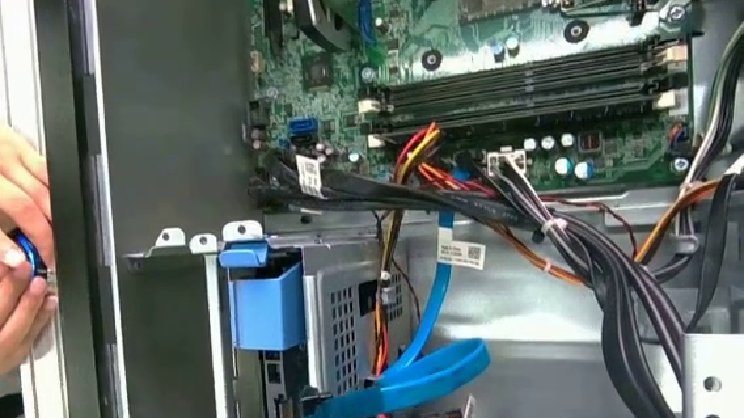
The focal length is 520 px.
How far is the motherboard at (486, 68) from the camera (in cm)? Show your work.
True size: about 24.2 cm
Edges: (252, 68), (689, 68)
Size in the image = 689 - 252 = 437 px
Depth = focal length * true size / size in the image = 520 * 24.2 / 437 = 28.8 cm
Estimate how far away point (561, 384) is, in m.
0.296
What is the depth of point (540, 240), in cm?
23.2
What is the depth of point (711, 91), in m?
0.241
